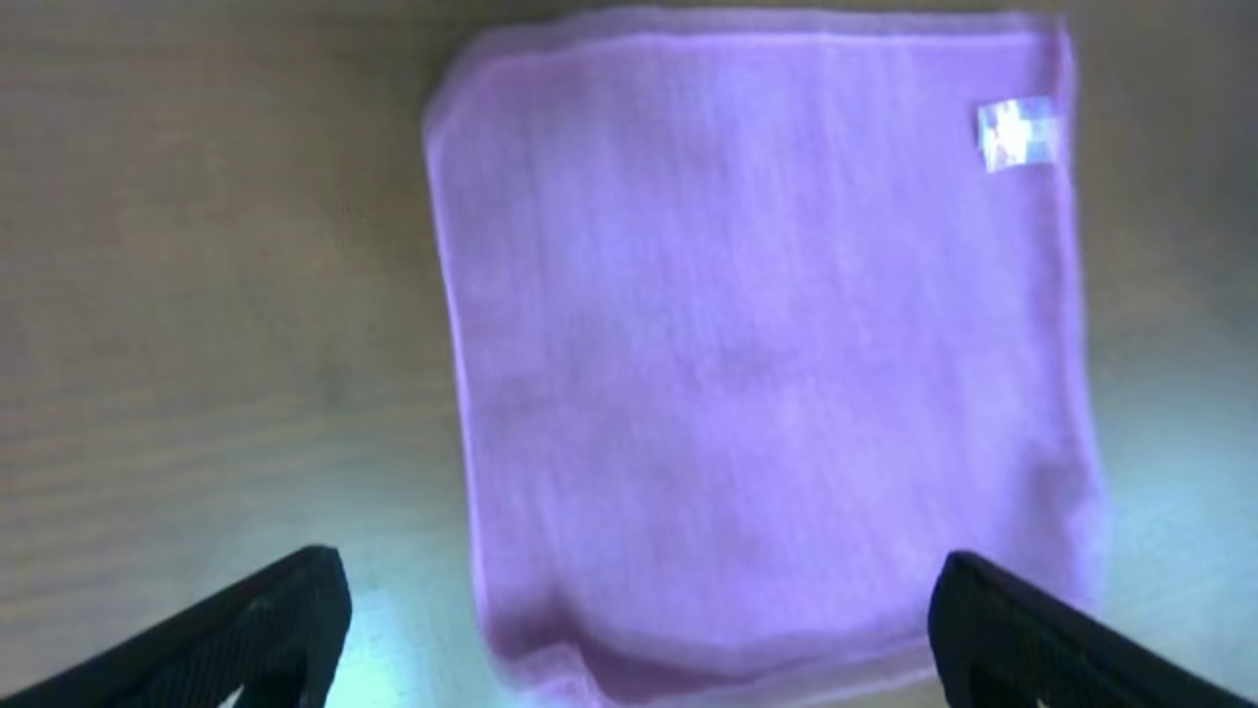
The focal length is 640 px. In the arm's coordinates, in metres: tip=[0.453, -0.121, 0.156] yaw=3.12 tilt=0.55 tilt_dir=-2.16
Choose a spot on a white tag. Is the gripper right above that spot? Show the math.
White tag: at (1019, 138)
Where the gripper would land: (500, 439)
Error right in the image: about 0.265 m
Error up in the image: about 0.148 m
Image right, in the arm's axes = (cos(yaw), sin(yaw)) = (cos(3.12), sin(3.12)) = (-1.000, 0.022)
Image up, in the arm's axes = (-sin(yaw), cos(yaw)) = (-0.022, -1.000)
Move = error right * image right + error up * image up = 0.265 * (-1.000, 0.022) + 0.148 * (-0.022, -1.000) = (-0.268, -0.142) m
Goal = tip + move = (0.453, -0.121) + (-0.268, -0.142) = (0.185, -0.263) m
Distance to move = sqrt((-0.268)^2 + (-0.142)^2) = 0.303 m
Lined up (within 0.02 m)? 0.303 >= 0.02, so no
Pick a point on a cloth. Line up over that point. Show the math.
Cloth: at (761, 292)
Where the gripper would land: (500, 439)
Error right in the image: about 0.115 m
Error up in the image: about 0.062 m
Image right, in the arm's axes = (cos(yaw), sin(yaw)) = (cos(3.12), sin(3.12)) = (-1.000, 0.022)
Image up, in the arm's axes = (-sin(yaw), cos(yaw)) = (-0.022, -1.000)
Move = error right * image right + error up * image up = 0.115 * (-1.000, 0.022) + 0.062 * (-0.022, -1.000) = (-0.116, -0.059) m
Goal = tip + move = (0.453, -0.121) + (-0.116, -0.059) = (0.337, -0.180) m
Distance to move = sqrt((-0.116)^2 + (-0.059)^2) = 0.130 m
Lined up to begin with (within 0.02 m)? 0.130 >= 0.02, so no
